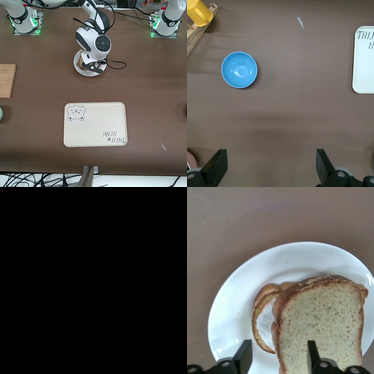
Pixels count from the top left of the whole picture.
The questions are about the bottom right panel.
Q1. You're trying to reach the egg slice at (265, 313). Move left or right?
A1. Left

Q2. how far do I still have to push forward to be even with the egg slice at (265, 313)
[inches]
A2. 1.6 inches

